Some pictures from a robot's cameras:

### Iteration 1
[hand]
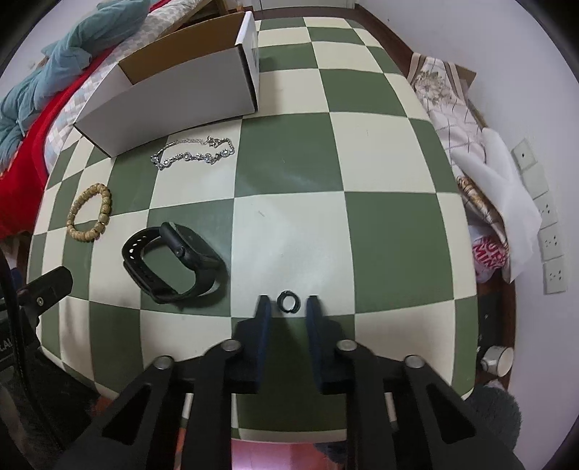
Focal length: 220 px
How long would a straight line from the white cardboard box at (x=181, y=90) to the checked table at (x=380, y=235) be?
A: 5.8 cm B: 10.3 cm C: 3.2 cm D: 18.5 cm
D: 18.5 cm
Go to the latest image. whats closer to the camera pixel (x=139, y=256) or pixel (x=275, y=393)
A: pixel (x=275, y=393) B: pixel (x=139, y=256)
A: pixel (x=275, y=393)

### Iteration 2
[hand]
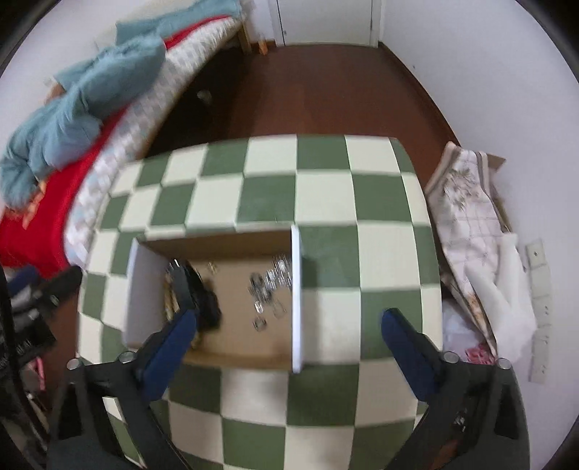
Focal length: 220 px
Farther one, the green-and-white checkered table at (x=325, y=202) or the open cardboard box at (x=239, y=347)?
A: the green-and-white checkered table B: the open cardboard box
A: the green-and-white checkered table
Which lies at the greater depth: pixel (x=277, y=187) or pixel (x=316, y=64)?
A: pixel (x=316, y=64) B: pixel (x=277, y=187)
A: pixel (x=316, y=64)
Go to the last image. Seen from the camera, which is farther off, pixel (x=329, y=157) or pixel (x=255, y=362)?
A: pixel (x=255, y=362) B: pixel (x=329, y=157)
B: pixel (x=329, y=157)
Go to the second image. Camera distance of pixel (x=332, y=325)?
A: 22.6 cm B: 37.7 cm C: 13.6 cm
A: 22.6 cm
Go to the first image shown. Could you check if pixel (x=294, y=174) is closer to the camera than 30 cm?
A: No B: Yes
B: Yes
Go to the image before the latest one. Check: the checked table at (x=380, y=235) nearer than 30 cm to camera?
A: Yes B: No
A: Yes
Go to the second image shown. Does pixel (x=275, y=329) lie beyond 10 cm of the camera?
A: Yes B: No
A: Yes
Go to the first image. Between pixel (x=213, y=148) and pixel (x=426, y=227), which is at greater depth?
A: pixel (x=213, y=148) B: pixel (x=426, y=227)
A: pixel (x=213, y=148)
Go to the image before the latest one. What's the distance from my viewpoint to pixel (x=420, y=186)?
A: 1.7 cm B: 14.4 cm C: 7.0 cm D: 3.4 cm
B: 14.4 cm
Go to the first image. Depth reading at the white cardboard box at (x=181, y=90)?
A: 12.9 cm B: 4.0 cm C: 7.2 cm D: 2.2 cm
A: 12.9 cm
